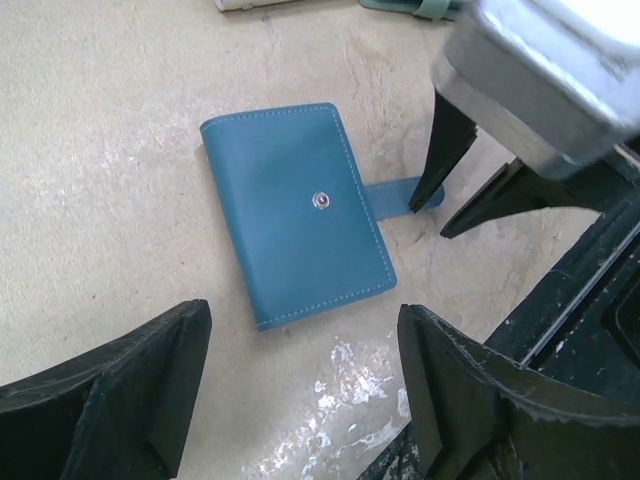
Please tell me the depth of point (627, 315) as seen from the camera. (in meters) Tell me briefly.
The estimated depth of point (627, 315) from the camera is 0.297 meters.

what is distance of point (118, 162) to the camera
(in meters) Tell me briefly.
The camera sees point (118, 162) at a depth of 0.207 meters.

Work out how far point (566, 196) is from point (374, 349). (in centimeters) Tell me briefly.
The vector from point (566, 196) to point (374, 349) has a length of 12.1 centimeters.

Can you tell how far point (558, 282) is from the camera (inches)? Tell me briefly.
The camera is separated from point (558, 282) by 11.8 inches.

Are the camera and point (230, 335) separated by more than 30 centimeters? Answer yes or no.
no

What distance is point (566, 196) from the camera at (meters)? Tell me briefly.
The range from the camera to point (566, 196) is 0.166 meters.

